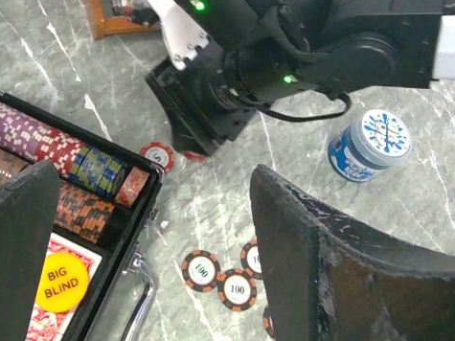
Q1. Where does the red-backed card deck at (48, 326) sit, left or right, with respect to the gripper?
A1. I'd say left.

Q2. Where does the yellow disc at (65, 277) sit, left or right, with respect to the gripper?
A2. I'd say left.

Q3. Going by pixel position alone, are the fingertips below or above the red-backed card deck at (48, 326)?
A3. The fingertips appear above the red-backed card deck at (48, 326) in the photo.

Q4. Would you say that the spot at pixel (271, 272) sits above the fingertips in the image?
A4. No.

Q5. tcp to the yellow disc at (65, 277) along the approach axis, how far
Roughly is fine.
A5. The yellow disc at (65, 277): 0.04 m.

